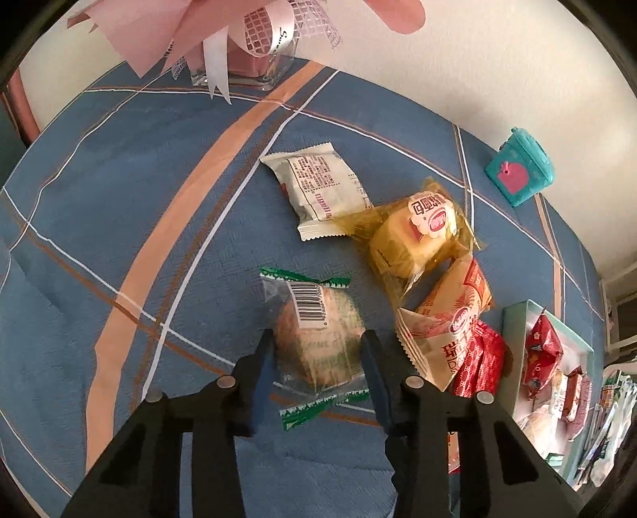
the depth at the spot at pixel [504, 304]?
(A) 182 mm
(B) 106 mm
(A)
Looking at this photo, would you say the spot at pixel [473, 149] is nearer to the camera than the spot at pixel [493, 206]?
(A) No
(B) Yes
(A)
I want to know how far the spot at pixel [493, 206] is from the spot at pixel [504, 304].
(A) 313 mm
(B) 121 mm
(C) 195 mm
(B)
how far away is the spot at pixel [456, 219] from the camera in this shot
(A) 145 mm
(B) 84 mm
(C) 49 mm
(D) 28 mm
(A)
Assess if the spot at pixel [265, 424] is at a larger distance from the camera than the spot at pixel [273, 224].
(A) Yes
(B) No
(B)
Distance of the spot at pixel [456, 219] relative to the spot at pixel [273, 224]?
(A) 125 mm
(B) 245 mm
(A)
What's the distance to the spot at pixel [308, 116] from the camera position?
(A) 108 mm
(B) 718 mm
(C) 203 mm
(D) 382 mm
(C)
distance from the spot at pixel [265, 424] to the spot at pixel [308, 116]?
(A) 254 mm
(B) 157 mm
(A)
